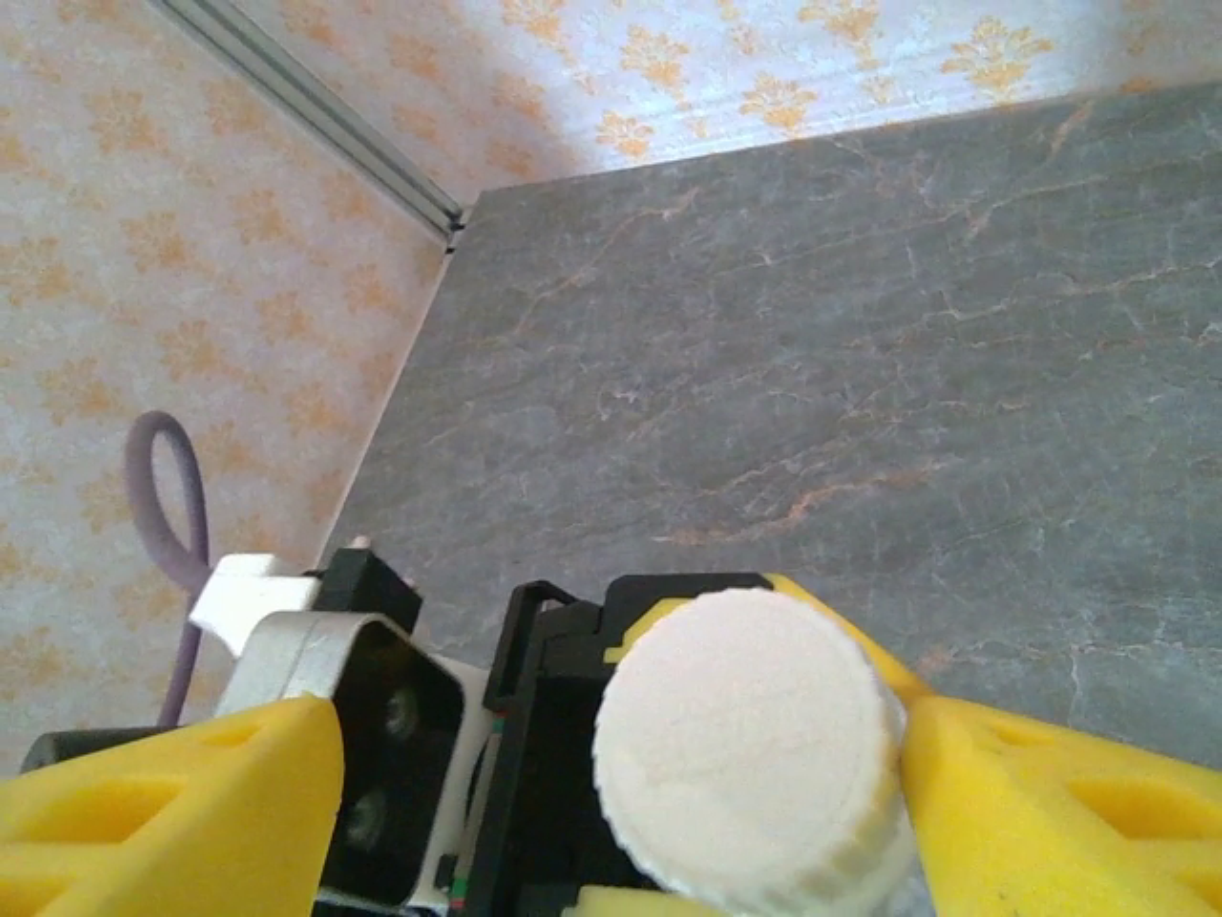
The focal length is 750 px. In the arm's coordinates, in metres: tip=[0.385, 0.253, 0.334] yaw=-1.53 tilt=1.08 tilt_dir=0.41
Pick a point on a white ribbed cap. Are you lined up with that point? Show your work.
White ribbed cap: at (749, 730)
Going straight down, the gripper lands at: (621, 733)
Error right in the picture ~ 0.016 m
Error up in the picture ~ -0.001 m
Picture right, in the arm's axes = (cos(yaw), sin(yaw)) = (cos(-1.53), sin(-1.53)) = (0.041, -0.999)
Picture up, in the arm's axes = (-sin(yaw), cos(yaw)) = (0.999, 0.041)
Move = error right * picture right + error up * picture up = 0.016 * (0.041, -0.999) + (-0.001) * (0.999, 0.041) = (0.000, -0.016) m
Target = tip + move = (0.385, 0.253) + (0.000, -0.016) = (0.385, 0.237) m
Length of the move = sqrt(0.000**2 + (-0.016)**2) = 0.016 m
Lined up (within 0.02 m)? 0.016 < 0.02, so yes
